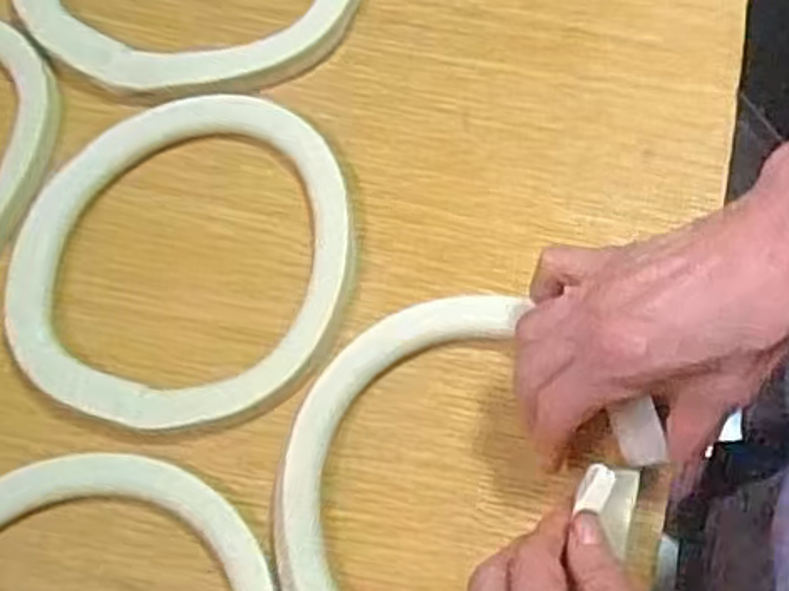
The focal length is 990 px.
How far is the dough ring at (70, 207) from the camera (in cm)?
48.8
